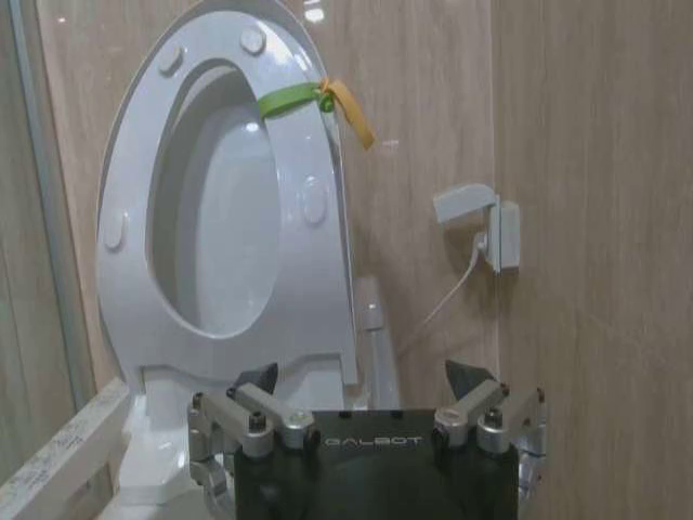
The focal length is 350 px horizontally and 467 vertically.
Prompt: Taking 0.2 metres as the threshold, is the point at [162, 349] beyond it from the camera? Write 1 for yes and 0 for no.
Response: 1

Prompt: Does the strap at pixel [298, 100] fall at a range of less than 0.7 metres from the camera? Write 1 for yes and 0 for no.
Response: 1

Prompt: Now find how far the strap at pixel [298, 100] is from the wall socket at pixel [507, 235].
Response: 0.436 metres

